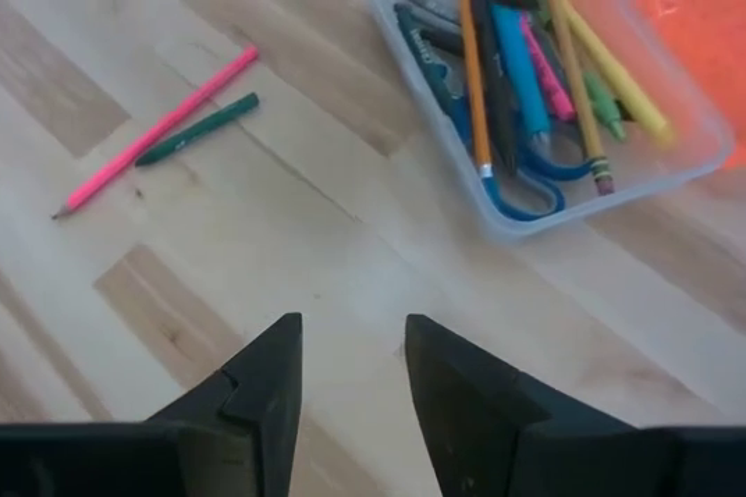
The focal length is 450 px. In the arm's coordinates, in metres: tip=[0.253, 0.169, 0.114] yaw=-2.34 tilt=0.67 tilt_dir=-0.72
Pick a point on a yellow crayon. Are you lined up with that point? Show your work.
Yellow crayon: at (642, 109)
Going straight down, the gripper lands at: (342, 366)
Gap right in the picture ~ 0.170 m
Gap up in the picture ~ 0.138 m
Picture right, in the arm's axes = (cos(yaw), sin(yaw)) = (cos(-2.34), sin(-2.34)) = (-0.696, -0.718)
Picture up, in the arm's axes = (-sin(yaw), cos(yaw)) = (0.718, -0.696)
Move = gap right * picture right + gap up * picture up = 0.170 * (-0.696, -0.718) + 0.138 * (0.718, -0.696) = (-0.019, -0.218) m
Goal = tip + move = (0.253, 0.169) + (-0.019, -0.218) = (0.234, -0.049) m
Distance to move = sqrt((-0.019)**2 + (-0.218)**2) = 0.219 m
Lined up (within 0.02 m)? 0.219 >= 0.02, so no
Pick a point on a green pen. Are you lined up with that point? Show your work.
Green pen: at (234, 110)
Going straight down, the gripper lands at: (342, 366)
Gap right in the picture ~ -0.067 m
Gap up in the picture ~ 0.160 m
Picture right, in the arm's axes = (cos(yaw), sin(yaw)) = (cos(-2.34), sin(-2.34)) = (-0.696, -0.718)
Picture up, in the arm's axes = (-sin(yaw), cos(yaw)) = (0.718, -0.696)
Move = gap right * picture right + gap up * picture up = -0.067 * (-0.696, -0.718) + 0.160 * (0.718, -0.696) = (0.162, -0.063) m
Goal = tip + move = (0.253, 0.169) + (0.162, -0.063) = (0.415, 0.106) m
Distance to move = sqrt(0.162**2 + (-0.063)**2) = 0.174 m
Lined up (within 0.02 m)? 0.174 >= 0.02, so no
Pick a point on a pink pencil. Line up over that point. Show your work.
Pink pencil: at (213, 85)
Going straight down, the gripper lands at: (342, 366)
Gap right in the picture ~ -0.083 m
Gap up in the picture ~ 0.181 m
Picture right, in the arm's axes = (cos(yaw), sin(yaw)) = (cos(-2.34), sin(-2.34)) = (-0.696, -0.718)
Picture up, in the arm's axes = (-sin(yaw), cos(yaw)) = (0.718, -0.696)
Move = gap right * picture right + gap up * picture up = -0.083 * (-0.696, -0.718) + 0.181 * (0.718, -0.696) = (0.188, -0.066) m
Goal = tip + move = (0.253, 0.169) + (0.188, -0.066) = (0.441, 0.103) m
Distance to move = sqrt(0.188**2 + (-0.066)**2) = 0.199 m
Lined up already (within 0.02 m)? 0.199 >= 0.02, so no
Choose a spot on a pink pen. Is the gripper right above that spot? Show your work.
Pink pen: at (558, 102)
Going straight down, the gripper lands at: (342, 366)
Gap right in the picture ~ 0.123 m
Gap up in the picture ~ 0.143 m
Picture right, in the arm's axes = (cos(yaw), sin(yaw)) = (cos(-2.34), sin(-2.34)) = (-0.696, -0.718)
Picture up, in the arm's axes = (-sin(yaw), cos(yaw)) = (0.718, -0.696)
Move = gap right * picture right + gap up * picture up = 0.123 * (-0.696, -0.718) + 0.143 * (0.718, -0.696) = (0.017, -0.188) m
Goal = tip + move = (0.253, 0.169) + (0.017, -0.188) = (0.270, -0.019) m
Distance to move = sqrt(0.017**2 + (-0.188)**2) = 0.189 m
Lined up (within 0.02 m)? 0.189 >= 0.02, so no
